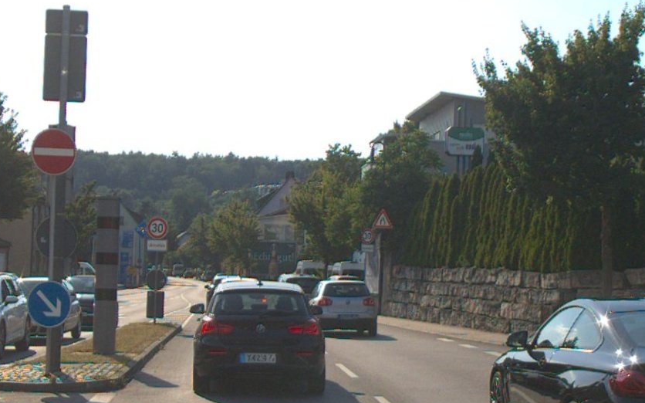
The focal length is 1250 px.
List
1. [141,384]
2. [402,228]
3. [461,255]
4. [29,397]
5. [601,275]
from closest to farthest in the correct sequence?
1. [29,397]
2. [141,384]
3. [601,275]
4. [461,255]
5. [402,228]

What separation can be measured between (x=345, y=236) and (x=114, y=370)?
40981 mm

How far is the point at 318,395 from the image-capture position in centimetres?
1609

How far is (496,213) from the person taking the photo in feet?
132

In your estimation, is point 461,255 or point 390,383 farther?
point 461,255

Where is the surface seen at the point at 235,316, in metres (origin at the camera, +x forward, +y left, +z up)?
(15.61, 1.09, -1.39)

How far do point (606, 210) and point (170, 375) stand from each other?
15.5m

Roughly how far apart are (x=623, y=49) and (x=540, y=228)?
778 centimetres

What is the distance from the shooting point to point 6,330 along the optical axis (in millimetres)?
21992

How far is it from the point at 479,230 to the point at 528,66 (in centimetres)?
1123

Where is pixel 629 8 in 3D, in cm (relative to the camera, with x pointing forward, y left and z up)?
(3124, -755, 451)

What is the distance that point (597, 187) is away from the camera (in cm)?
2940

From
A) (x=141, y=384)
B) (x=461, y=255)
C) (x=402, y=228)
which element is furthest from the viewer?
(x=402, y=228)

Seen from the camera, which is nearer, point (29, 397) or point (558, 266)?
point (29, 397)

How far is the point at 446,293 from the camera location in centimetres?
4371

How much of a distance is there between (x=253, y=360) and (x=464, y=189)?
29.2m

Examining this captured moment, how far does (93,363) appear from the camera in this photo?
19.0m

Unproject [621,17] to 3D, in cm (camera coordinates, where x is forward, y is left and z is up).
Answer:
(3130, -735, 430)

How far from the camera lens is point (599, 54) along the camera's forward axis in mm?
28811

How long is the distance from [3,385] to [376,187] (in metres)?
37.3

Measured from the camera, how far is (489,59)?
1264 inches

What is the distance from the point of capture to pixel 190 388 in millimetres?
16955

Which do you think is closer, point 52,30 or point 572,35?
point 52,30
